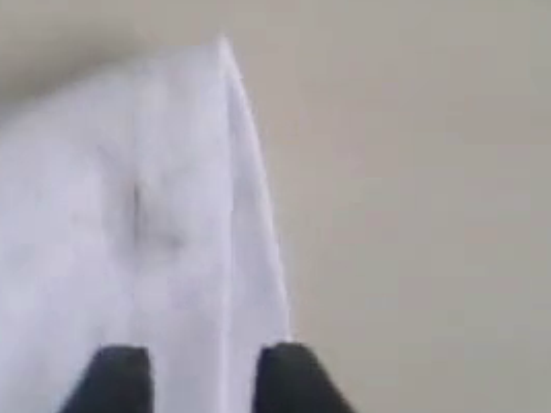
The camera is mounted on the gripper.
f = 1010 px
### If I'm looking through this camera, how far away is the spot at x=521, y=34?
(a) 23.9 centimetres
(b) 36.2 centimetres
a

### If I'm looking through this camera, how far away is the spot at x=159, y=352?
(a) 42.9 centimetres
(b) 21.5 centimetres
b

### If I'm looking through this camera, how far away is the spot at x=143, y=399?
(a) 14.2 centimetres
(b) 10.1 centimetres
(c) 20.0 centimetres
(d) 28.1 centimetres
b

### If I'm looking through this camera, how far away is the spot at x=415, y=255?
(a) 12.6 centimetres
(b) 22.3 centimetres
b

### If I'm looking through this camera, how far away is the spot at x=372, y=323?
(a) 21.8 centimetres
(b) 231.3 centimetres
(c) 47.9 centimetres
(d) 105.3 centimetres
a

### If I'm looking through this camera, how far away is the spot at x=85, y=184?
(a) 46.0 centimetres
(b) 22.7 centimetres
b

